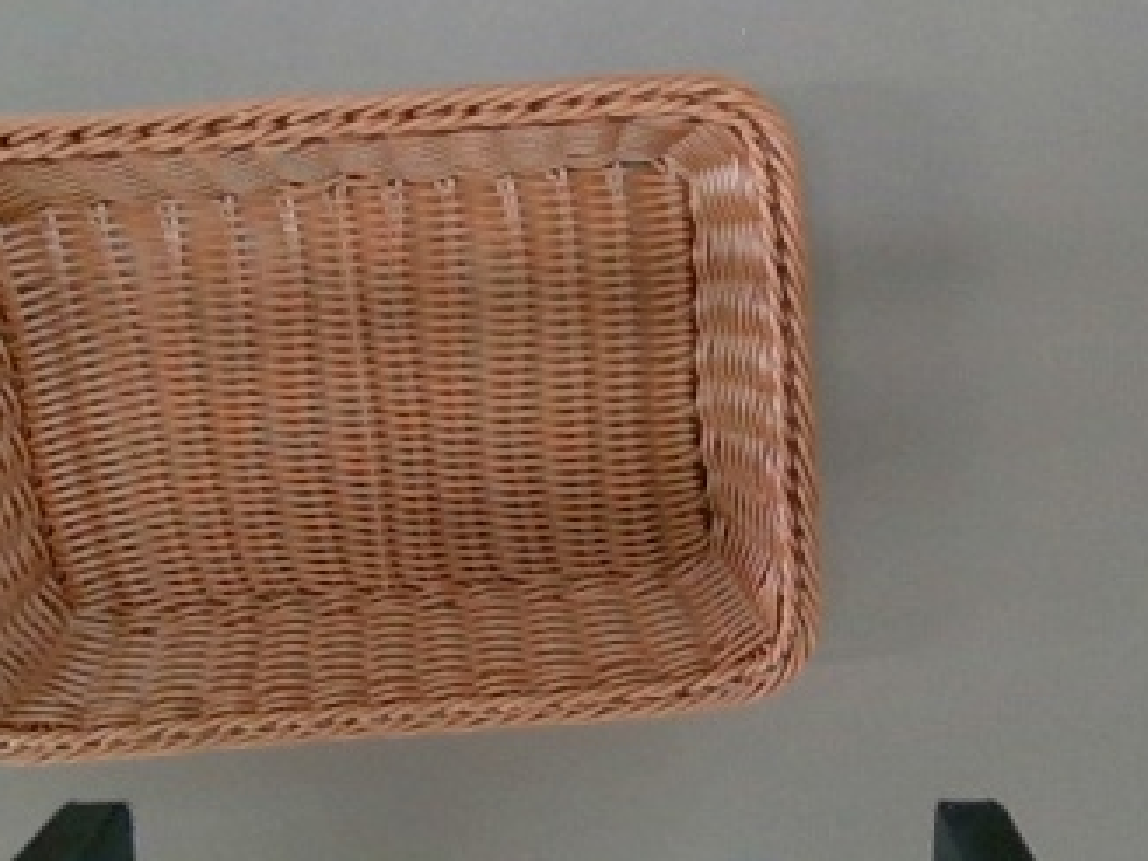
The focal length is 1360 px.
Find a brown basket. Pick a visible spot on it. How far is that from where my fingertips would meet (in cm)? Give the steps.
Where the fingertips would meet: pixel (539, 833), depth ≈ 16.4 cm
Brown basket: pixel (390, 411), depth ≈ 55.1 cm
Forward = object depth - fingertip depth = 55.1 - 16.4 = 38.7 cm
Right of the fingertips ≈ -8.5 cm
Down from the fingertips ≈ -2.6 cm
Straight-line distance = √(forward² + right² + down²) = √(38.7² + (-8.5)² + (-2.6)²) = 39.7 cm
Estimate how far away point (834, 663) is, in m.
0.592
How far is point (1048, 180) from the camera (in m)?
0.545
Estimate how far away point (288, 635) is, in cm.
55.5
